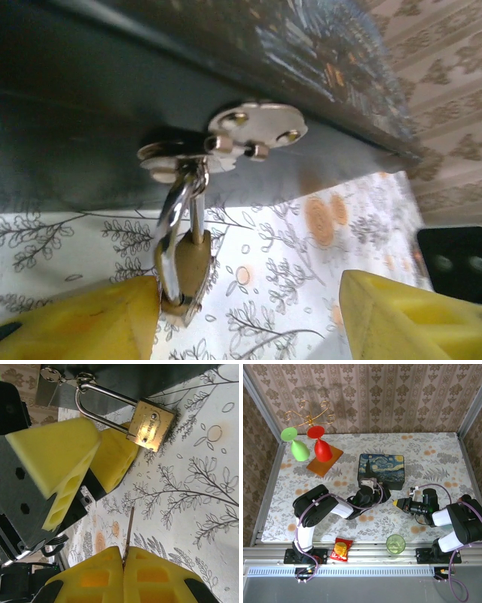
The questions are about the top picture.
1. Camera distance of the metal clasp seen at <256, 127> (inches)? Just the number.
2.1
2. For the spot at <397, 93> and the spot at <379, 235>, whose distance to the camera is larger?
spot at <379, 235>
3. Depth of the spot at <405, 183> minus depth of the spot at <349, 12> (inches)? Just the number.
14.4
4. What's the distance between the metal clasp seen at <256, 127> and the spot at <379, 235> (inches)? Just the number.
11.9
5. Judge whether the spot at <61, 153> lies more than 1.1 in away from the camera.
yes
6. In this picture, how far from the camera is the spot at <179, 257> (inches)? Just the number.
3.9
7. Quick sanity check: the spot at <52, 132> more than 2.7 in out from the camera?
no
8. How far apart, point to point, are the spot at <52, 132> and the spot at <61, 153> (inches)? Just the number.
0.3
